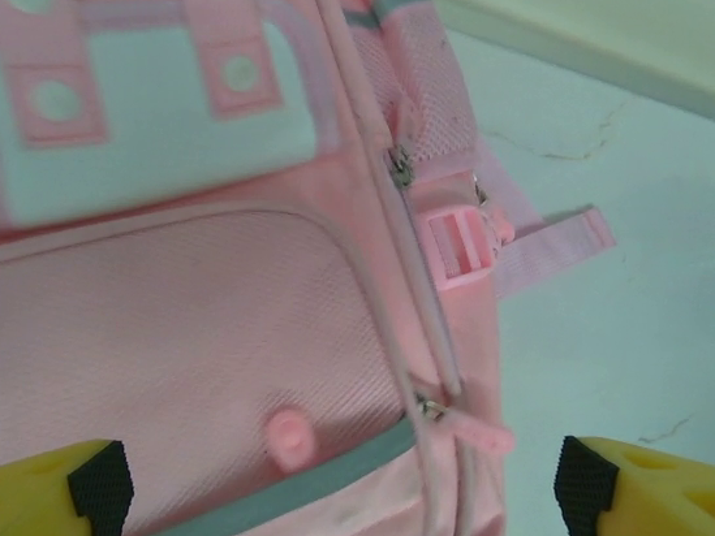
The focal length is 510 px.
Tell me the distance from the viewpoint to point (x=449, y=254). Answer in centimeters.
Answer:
Roughly 20.9 cm.
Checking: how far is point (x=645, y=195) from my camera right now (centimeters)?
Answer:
Roughly 33.9 cm from the viewpoint.
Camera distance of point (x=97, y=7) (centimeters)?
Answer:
Maybe 15.0 cm.
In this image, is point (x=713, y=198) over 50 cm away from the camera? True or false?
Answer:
False.
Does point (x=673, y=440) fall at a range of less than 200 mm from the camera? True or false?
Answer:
False.
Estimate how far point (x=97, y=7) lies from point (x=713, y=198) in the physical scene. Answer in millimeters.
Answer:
Looks like 394 mm.
